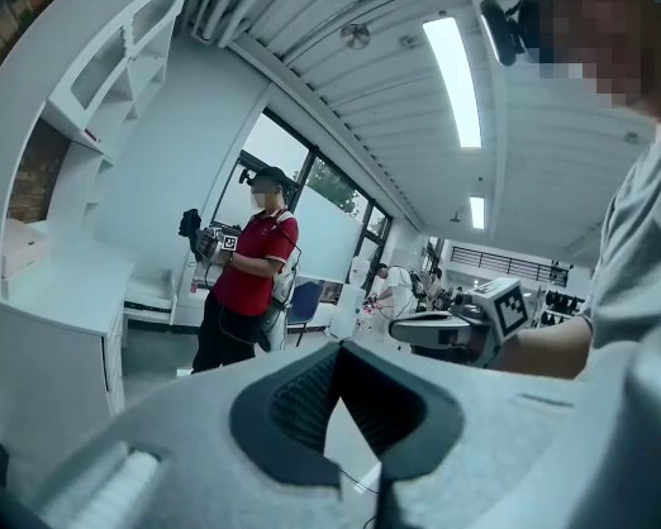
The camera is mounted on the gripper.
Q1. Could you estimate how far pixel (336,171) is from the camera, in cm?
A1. 283.4 centimetres.

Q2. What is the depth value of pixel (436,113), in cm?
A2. 147.9 centimetres.

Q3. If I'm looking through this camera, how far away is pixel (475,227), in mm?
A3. 2944 millimetres.

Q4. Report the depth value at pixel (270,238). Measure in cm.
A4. 96.2 centimetres.

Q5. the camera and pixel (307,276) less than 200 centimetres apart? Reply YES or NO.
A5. NO.

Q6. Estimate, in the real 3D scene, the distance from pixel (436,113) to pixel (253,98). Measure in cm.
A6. 190.9 centimetres.

